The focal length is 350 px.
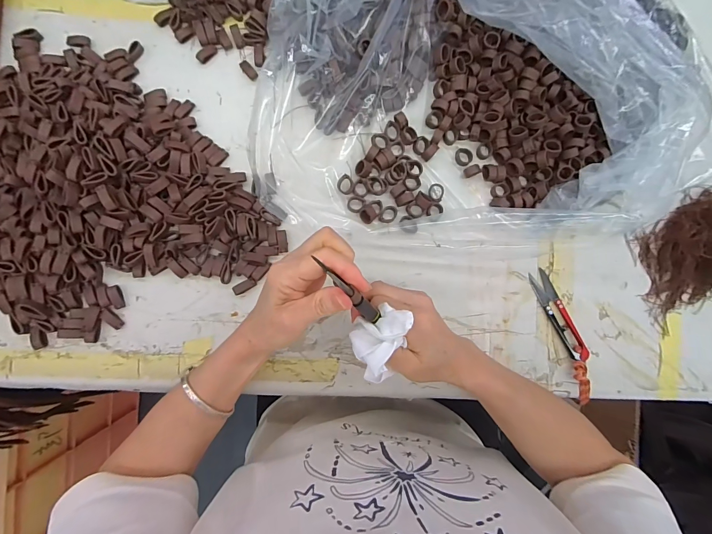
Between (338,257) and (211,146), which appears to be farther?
(211,146)

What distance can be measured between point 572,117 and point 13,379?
0.629 metres

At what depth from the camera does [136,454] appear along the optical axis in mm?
297

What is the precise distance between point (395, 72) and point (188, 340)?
35.6 centimetres

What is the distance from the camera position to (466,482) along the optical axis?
0.286 m

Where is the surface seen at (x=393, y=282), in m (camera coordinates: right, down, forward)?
(0.040, 0.017, 0.381)

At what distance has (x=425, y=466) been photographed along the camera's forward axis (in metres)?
0.301

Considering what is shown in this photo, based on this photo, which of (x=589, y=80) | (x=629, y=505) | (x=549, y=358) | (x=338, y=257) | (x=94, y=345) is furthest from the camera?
(x=549, y=358)

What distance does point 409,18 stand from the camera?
1.239 ft

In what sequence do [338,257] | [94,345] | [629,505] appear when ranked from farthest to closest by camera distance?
[94,345]
[629,505]
[338,257]

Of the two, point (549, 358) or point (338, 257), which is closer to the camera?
point (338, 257)

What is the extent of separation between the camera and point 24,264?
0.334 meters

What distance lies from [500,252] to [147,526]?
1.274 feet

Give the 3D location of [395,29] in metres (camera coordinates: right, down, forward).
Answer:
(0.041, -0.246, 0.364)

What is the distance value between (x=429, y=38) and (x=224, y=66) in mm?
223

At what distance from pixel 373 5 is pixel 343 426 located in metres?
0.442

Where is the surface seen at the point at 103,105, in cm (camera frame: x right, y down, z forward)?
(-25.2, -16.0, 34.9)

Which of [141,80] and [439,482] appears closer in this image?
[439,482]

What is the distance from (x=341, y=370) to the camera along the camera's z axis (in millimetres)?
364

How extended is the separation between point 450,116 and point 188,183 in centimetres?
28.6

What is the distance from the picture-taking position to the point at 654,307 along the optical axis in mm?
396

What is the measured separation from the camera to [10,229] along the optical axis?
335 millimetres

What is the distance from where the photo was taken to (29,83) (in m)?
0.353
